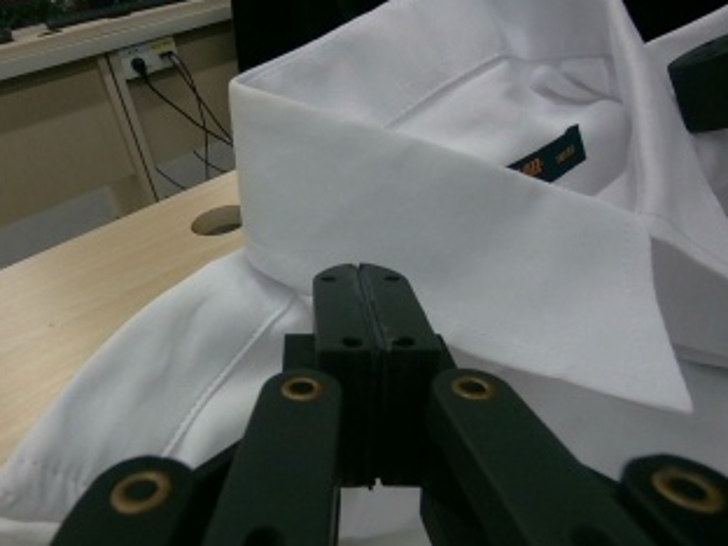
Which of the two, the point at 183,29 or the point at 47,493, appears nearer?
the point at 47,493

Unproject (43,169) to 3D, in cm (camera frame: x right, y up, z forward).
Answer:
(-91.4, 29.7, 135.4)

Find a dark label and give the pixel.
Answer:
(549, 155)

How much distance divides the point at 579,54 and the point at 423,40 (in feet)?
0.164

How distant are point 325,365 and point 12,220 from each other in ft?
5.333

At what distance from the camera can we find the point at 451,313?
102 millimetres

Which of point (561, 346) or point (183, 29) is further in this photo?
point (183, 29)

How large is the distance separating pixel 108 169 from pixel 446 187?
162.7 cm

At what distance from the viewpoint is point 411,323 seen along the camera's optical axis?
0.277 ft

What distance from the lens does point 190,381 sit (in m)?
0.142

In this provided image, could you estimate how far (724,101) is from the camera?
0.530 feet

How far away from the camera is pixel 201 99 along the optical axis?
1.558 meters

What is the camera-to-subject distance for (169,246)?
0.368m

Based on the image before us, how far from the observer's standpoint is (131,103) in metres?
1.438

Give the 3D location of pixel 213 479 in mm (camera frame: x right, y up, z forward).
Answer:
(-18, -25, 60)

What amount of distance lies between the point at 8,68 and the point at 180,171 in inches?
39.21

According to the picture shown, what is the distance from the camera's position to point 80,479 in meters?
0.128

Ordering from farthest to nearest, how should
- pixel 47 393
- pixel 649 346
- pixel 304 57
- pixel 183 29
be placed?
pixel 183 29 > pixel 47 393 > pixel 304 57 > pixel 649 346
